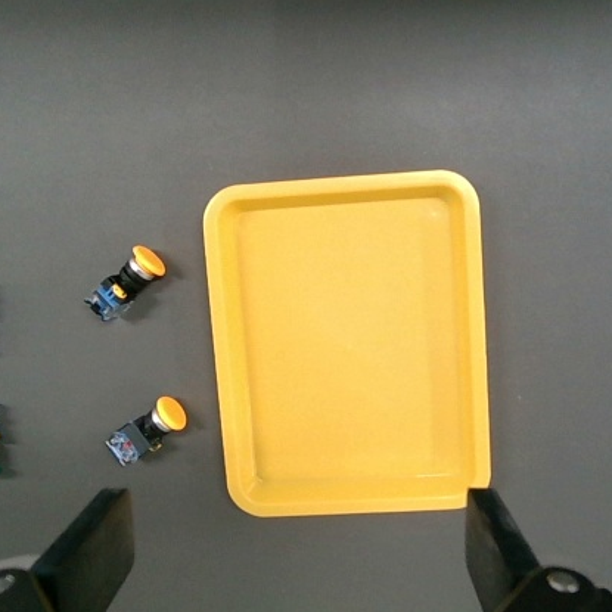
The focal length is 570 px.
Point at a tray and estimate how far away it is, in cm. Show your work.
Location: (345, 279)
Opposite edges: (339, 178), (358, 512)
Size in the image = √((358 - 339)² + (512 - 178)²) = 335 px
Actual size ≈ 32.9 cm
Depth = focal length · actual size / size in the image = 570 · 32.9 / 335 = 56.0 cm
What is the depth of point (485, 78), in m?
0.552
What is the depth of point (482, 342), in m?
0.552
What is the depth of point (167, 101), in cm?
57.3
